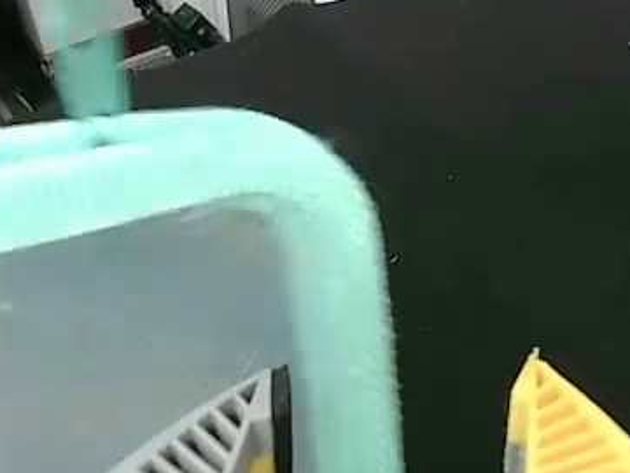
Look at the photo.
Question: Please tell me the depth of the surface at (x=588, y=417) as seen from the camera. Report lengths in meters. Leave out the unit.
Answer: 0.111

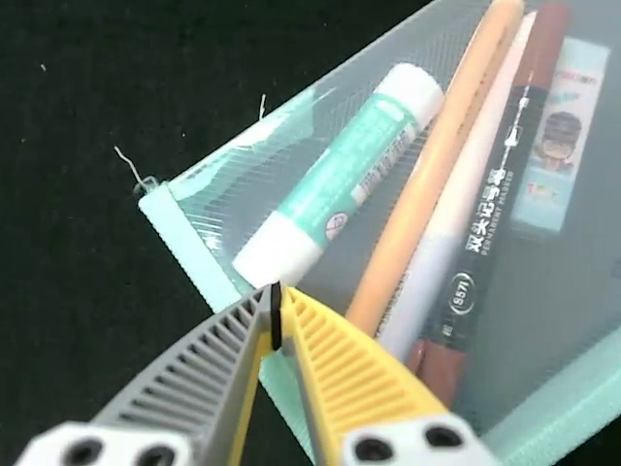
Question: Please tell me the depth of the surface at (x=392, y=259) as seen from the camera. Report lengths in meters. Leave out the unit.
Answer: 0.137

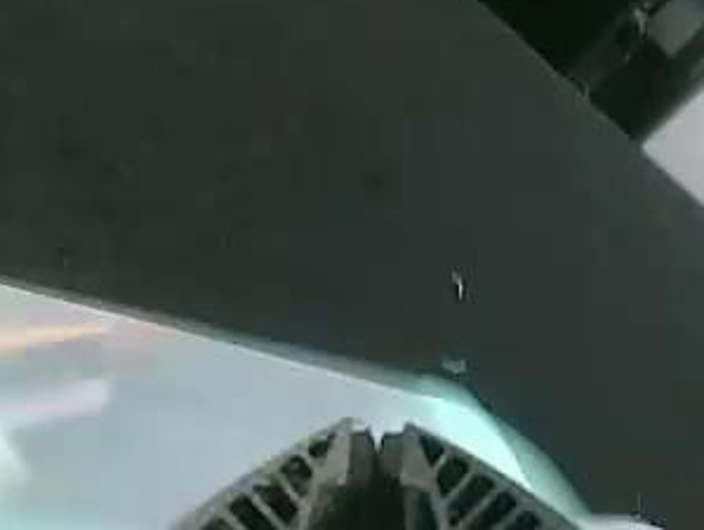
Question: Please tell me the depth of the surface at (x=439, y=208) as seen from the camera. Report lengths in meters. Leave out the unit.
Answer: 0.385

